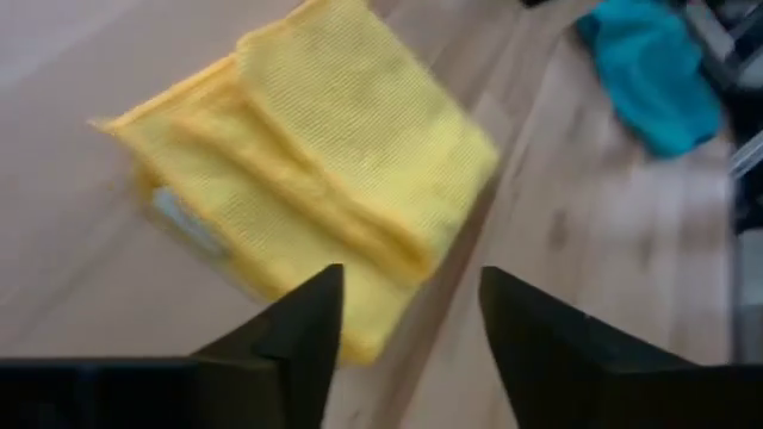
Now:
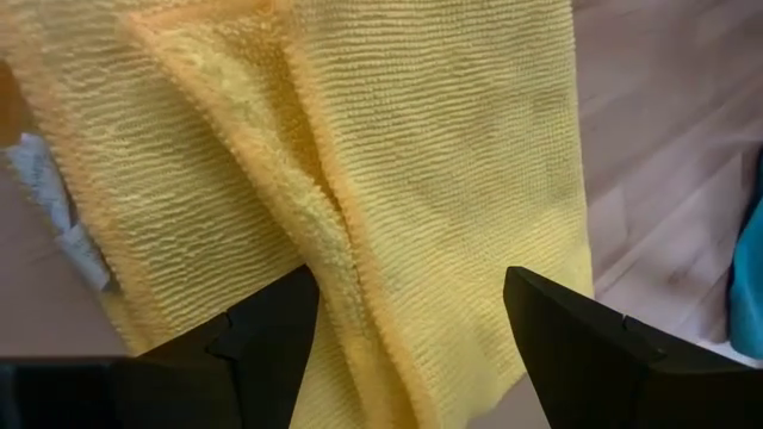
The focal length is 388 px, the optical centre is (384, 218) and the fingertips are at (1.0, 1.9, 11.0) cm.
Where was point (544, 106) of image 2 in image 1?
[394, 68]
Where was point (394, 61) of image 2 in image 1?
[299, 84]
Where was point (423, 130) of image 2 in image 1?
[334, 110]
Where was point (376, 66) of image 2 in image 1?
[291, 90]
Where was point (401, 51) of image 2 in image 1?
[300, 78]
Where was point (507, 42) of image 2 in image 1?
[351, 47]
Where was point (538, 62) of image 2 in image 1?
[374, 49]
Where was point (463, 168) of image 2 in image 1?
[368, 121]
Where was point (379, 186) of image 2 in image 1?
[326, 149]
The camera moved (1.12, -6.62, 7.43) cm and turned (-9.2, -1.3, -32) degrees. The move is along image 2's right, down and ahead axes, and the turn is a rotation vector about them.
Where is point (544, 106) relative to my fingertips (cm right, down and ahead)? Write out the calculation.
Match in image 1: (394, 68)
Lens distortion: small
Corrected for the turn = (394, 68) rotated by (9.2, 1.3, 32) degrees = (505, 28)
Shift in y = 28 - 106 = -78 px
Pixels from centre = 28 - 218 = -190 px
Depth = (focal length * move down - pixels from centre * move ahead) / shift = (388 * (-6.62) - (-190) * 7.43) / (-78) = (-2568.56 - (-1411.7)) / (-78) = -1156.86 / (-78) = 14.8 cm
Right of the camera = (x - centre x) * depth / focal length = (544 - 384) * 14.8 / 388 = 6.1 cm
Down from the camera = (y - centre y) * depth / focal length = (106 - 218) * 14.8 / 388 = -4.3 cm
From the fingertips = (right, down, depth) - fingertips = (6.1, -4.3, 14.8) - (1.0, 1.9, 11.0) = (5.1, -6.2, 3.8) cm
Between the fingers? no
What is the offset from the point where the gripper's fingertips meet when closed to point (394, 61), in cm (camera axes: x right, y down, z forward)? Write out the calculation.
Match in image 1: (299, 84)
Lens distortion: small
Corrected for the turn = (299, 84) rotated by (9.2, 1.3, 32) degrees = (409, -12)
Shift in y = -12 - 61 = -73 px
Pixels from centre = -12 - 218 = -230 px
Depth = (focal length * move down - pixels from centre * move ahead) / shift = (388 * (-6.62) - (-230) * 7.43) / (-73) = (-2568.56 - (-1708.9)) / (-73) = -859.66 / (-73) = 11.8 cm
Right of the camera = (x - centre x) * depth / focal length = (394 - 384) * 11.8 / 388 = 0.3 cm
Down from the camera = (y - centre y) * depth / focal length = (61 - 218) * 11.8 / 388 = -4.8 cm
From the fingertips = (right, down, depth) - fingertips = (0.3, -4.8, 11.8) - (1.0, 1.9, 11.0) = (-0.7, -6.7, 0.8) cm
Between the fingers? no
